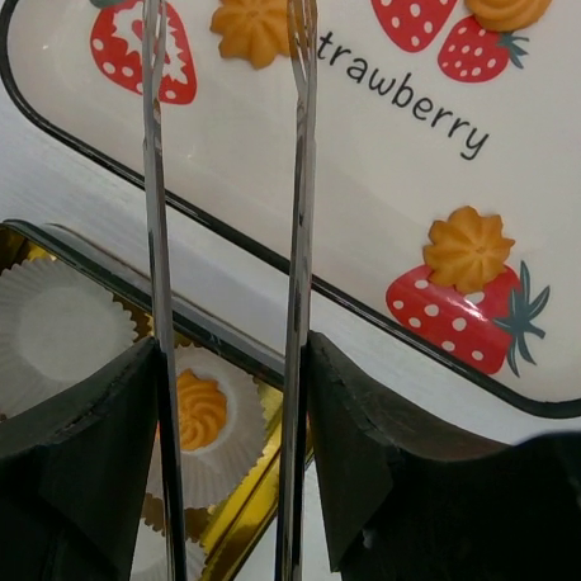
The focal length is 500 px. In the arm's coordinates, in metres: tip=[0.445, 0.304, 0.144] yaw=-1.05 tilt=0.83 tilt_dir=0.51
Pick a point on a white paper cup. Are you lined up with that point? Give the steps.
White paper cup: pixel (43, 326)
Going straight down, the gripper lands at: (237, 307)
Error right in the picture ≈ -0.099 m
Error up in the picture ≈ -0.008 m
Picture right, in the arm's axes = (cos(yaw), sin(yaw)) = (cos(-1.05), sin(-1.05)) = (0.498, -0.867)
Picture up, in the arm's axes = (-sin(yaw), cos(yaw)) = (0.867, 0.498)
Move = error right × picture right + error up × picture up = -0.099 × (0.498, -0.867) + (-0.008) × (0.867, 0.498) = (-0.056, 0.082) m
New position = tip + move = (0.445, 0.304) + (-0.056, 0.082) = (0.389, 0.386) m
Distance to move = √((-0.056)² + 0.082²) = 0.099 m
Lined up (within 0.02 m)? 0.099 ≥ 0.02, so no
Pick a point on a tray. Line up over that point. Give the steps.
Tray: pixel (541, 146)
Going straight down, the gripper lands at: (237, 307)
Error right in the picture ≈ 0.151 m
Error up in the picture ≈ 0.080 m
Picture right, in the arm's axes = (cos(yaw), sin(yaw)) = (cos(-1.05), sin(-1.05)) = (0.498, -0.867)
Picture up, in the arm's axes = (-sin(yaw), cos(yaw)) = (0.867, 0.498)
Move = error right × picture right + error up × picture up = 0.151 × (0.498, -0.867) + 0.080 × (0.867, 0.498) = (0.145, -0.091) m
New position = tip + move = (0.445, 0.304) + (0.145, -0.091) = (0.590, 0.213) m
Distance to move = √(0.145² + (-0.091)²) = 0.171 m
Lined up already (within 0.02 m)? 0.171 ≥ 0.02, so no
